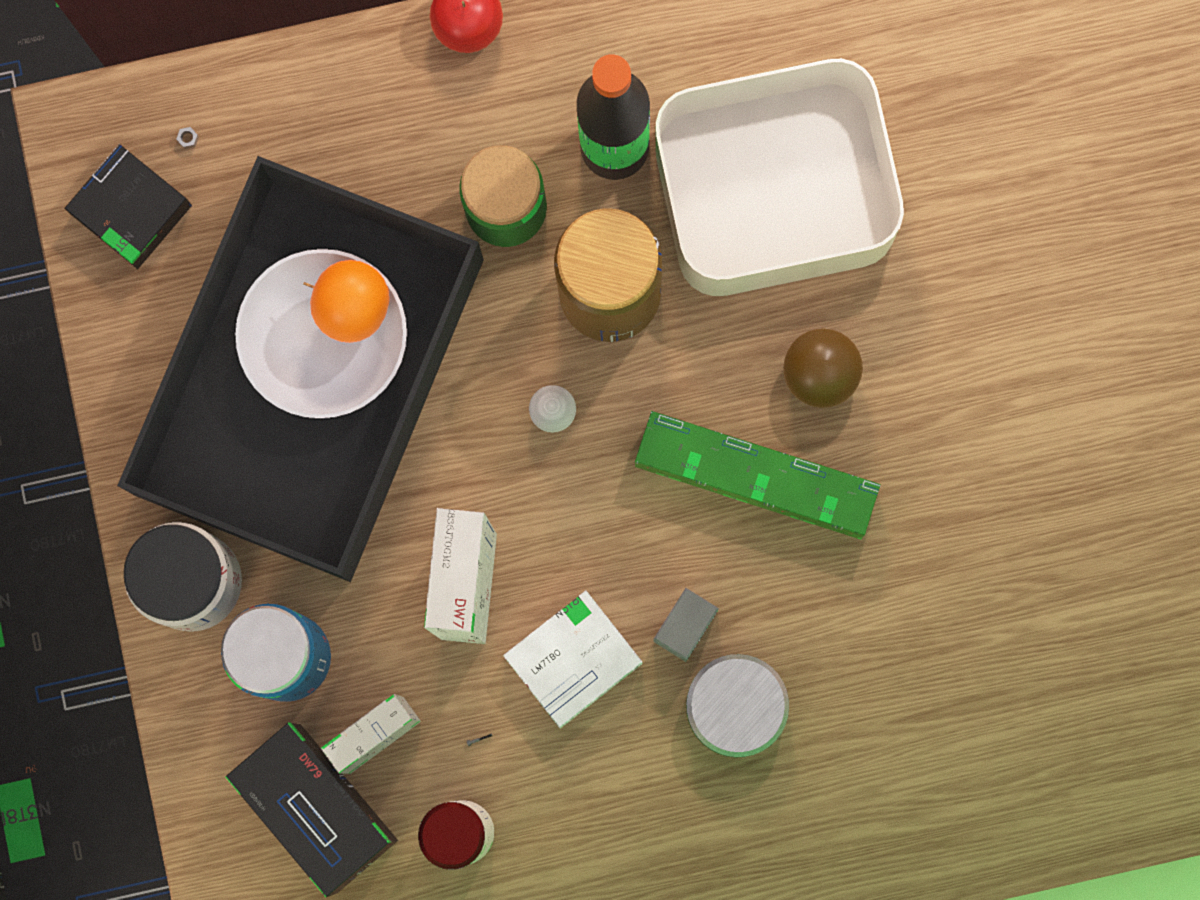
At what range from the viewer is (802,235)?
2.206 meters

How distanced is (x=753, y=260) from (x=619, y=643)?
35.0 centimetres

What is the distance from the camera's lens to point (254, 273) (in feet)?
7.249

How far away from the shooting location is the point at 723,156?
2216mm

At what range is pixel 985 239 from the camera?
7.236 ft

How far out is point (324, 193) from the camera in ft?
7.124

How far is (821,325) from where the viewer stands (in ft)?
7.212

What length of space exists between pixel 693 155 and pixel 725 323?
0.149 metres

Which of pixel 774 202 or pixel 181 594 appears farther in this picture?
pixel 774 202

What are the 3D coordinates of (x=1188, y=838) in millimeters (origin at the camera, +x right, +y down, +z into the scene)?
(491, 324, 2138)

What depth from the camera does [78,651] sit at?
2934 millimetres

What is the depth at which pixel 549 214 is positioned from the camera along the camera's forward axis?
221.5cm

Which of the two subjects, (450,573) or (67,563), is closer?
(450,573)

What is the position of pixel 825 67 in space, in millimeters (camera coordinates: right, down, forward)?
(190, -323, 2165)

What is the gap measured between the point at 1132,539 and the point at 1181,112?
1.228 feet

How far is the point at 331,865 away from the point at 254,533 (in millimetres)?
297

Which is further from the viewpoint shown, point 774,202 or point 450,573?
point 774,202

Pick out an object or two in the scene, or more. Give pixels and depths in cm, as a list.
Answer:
- box (757, 475): 214.3 cm
- jar (275, 653): 203.5 cm
